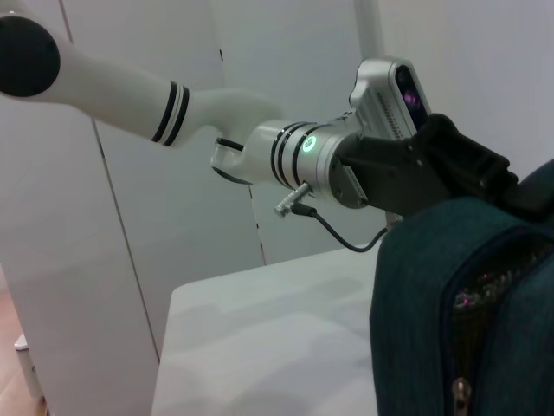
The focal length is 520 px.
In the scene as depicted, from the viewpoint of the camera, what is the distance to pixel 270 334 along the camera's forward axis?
0.562 m

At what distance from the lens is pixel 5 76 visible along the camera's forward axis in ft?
1.278

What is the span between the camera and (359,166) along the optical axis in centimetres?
33.9

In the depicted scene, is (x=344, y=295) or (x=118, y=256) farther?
(x=118, y=256)

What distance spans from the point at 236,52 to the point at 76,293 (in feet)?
2.823

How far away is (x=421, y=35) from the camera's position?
107.4cm

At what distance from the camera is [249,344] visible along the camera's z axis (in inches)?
21.63

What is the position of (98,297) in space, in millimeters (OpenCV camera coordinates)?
(-563, 268, 1610)

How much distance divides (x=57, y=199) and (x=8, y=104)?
28.8cm

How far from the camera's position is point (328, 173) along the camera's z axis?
0.357 m

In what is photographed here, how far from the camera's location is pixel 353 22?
1.398m

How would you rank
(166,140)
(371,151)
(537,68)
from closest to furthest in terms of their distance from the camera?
1. (371,151)
2. (166,140)
3. (537,68)

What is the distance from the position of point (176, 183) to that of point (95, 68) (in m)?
1.147

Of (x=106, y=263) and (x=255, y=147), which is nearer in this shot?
(x=255, y=147)

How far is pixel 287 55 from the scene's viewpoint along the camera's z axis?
1416 mm

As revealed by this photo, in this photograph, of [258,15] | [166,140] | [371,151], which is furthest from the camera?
[258,15]

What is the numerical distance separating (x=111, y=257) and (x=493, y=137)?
45.13 inches

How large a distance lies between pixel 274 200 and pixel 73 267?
24.98 inches

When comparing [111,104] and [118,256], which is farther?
[118,256]

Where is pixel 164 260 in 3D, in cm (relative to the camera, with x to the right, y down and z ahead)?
(-36.4, 15.5, 161.0)

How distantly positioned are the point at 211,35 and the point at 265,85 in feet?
0.643

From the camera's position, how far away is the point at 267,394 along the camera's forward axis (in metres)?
0.452

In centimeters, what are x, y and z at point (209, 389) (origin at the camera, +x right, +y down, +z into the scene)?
(-6.7, 16.3, 47.8)
